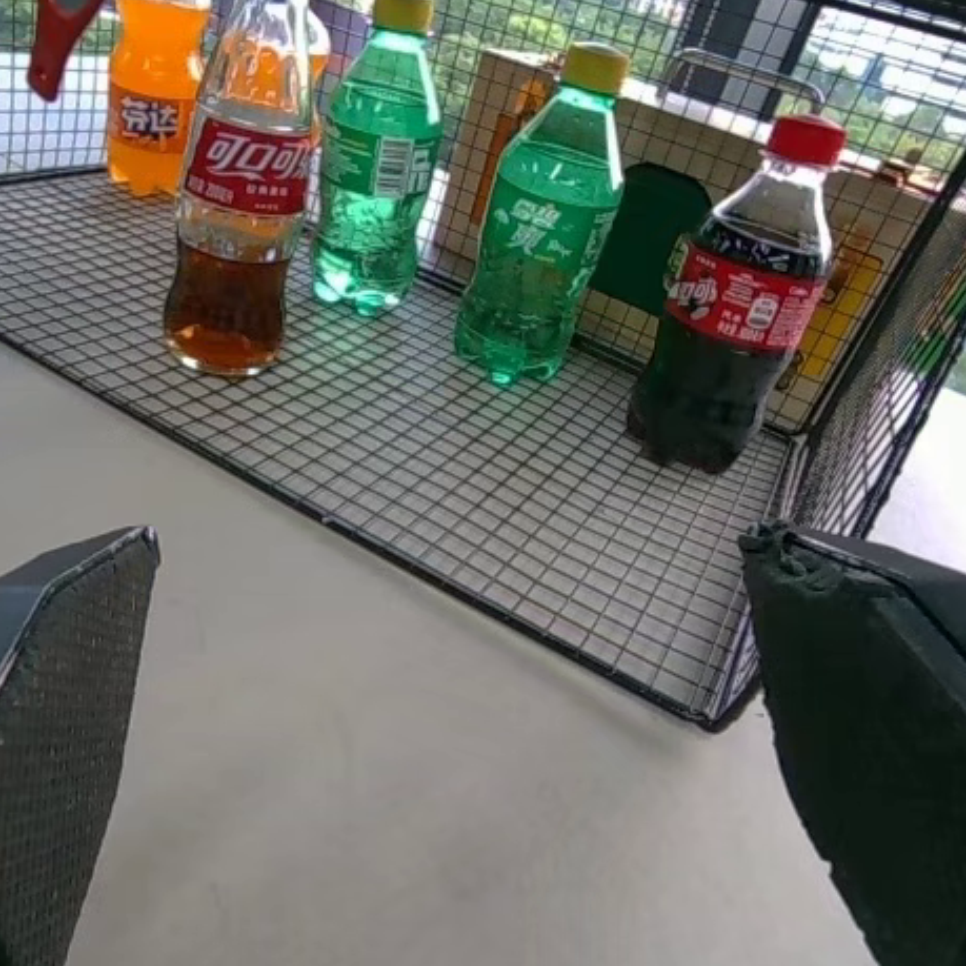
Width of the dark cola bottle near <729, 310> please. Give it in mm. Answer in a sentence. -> Edge to edge, the dark cola bottle near <729, 310> spans 64 millimeters.
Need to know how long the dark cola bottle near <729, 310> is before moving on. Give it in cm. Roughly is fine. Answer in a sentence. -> The true length of the dark cola bottle near <729, 310>, not its pixel size, is 16 centimeters.
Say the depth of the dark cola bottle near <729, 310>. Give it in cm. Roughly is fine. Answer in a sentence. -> Seen from the camera, the dark cola bottle near <729, 310> lies at a depth of 36 centimeters.
